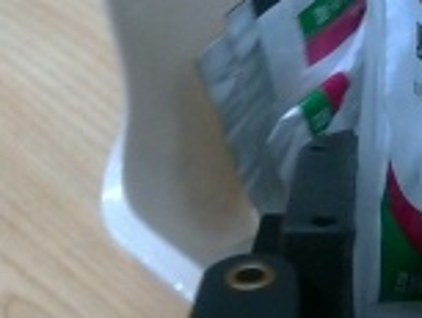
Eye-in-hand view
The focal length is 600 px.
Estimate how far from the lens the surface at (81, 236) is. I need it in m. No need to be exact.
Depth: 0.19 metres.

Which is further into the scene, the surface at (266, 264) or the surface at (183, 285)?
I'd go with the surface at (183, 285).

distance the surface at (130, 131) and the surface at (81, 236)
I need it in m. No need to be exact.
Estimated: 0.07 metres.

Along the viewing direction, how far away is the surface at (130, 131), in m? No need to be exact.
I'd estimate 0.12 metres.

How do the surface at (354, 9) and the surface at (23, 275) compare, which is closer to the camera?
The surface at (354, 9) is the nearer one.

